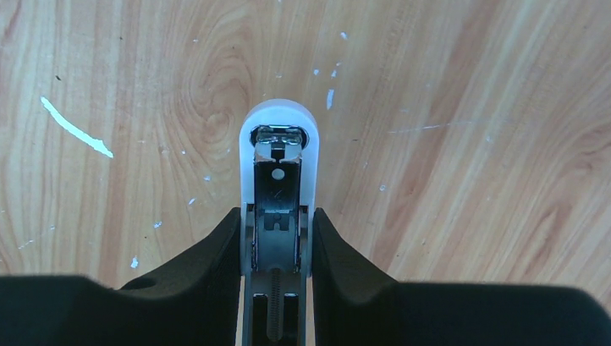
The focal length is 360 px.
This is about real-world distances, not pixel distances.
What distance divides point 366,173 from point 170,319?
138 mm

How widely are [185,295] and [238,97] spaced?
104 millimetres

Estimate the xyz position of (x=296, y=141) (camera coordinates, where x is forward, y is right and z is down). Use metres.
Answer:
(0.121, -0.003, -0.010)

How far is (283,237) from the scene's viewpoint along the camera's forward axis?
129mm

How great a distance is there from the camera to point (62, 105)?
0.141 meters

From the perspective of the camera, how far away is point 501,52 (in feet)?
0.530

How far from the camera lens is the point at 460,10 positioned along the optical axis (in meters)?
0.151

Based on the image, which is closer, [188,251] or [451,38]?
[188,251]

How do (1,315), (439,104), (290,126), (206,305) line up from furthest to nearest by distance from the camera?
(439,104)
(290,126)
(206,305)
(1,315)

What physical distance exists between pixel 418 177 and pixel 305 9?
97 millimetres

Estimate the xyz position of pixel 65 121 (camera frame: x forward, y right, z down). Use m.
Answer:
(0.144, -0.098, -0.021)

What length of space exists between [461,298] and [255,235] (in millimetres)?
101

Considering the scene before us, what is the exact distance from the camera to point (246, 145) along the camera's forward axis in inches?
4.79

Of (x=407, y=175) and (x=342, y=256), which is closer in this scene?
(x=342, y=256)

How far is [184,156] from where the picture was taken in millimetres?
159

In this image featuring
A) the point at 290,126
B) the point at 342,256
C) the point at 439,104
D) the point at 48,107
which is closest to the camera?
the point at 342,256

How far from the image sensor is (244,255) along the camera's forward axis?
11.5 cm

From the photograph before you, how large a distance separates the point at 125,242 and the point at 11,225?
5.0cm

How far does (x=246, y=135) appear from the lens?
0.120m

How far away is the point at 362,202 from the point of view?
0.185 m

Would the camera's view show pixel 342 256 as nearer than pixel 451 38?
Yes

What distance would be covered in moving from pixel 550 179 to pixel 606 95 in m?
0.048

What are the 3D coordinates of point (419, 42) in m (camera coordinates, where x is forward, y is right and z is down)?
(0.154, 0.048, -0.055)
